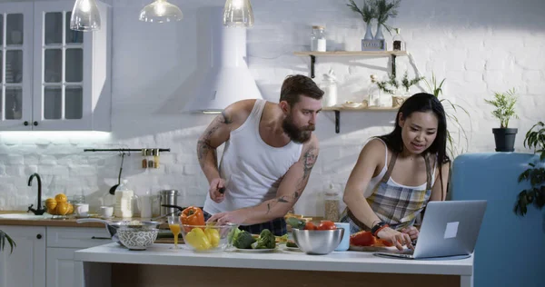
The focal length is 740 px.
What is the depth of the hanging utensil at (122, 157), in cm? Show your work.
Endpoints: (125, 153), (112, 194)
Real size: about 35.6 cm
Size in the image = sqrt((125 - 112)^2 + (194 - 153)^2) = 43 px
Distance = focal length * real size / size in the image = 740 * 35.6 / 43 = 612.7 cm
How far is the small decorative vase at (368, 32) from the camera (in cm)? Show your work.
Endpoints: (370, 22), (366, 39)
Real size: about 12.8 cm
Size in the image = sqrt((370 - 366)^2 + (39 - 22)^2) = 17 px
Distance = focal length * real size / size in the image = 740 * 12.8 / 17 = 557.2 cm
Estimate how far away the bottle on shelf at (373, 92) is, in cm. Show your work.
Endpoints: (373, 75), (372, 107)
Real size: about 23.8 cm
Size in the image = sqrt((373 - 372)^2 + (107 - 75)^2) = 32 px
Distance = focal length * real size / size in the image = 740 * 23.8 / 32 = 550.4 cm
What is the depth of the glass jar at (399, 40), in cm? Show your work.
Endpoints: (399, 28), (398, 50)
Real size: about 16.8 cm
Size in the image = sqrt((399 - 398)^2 + (50 - 28)^2) = 22 px
Distance = focal length * real size / size in the image = 740 * 16.8 / 22 = 565.1 cm
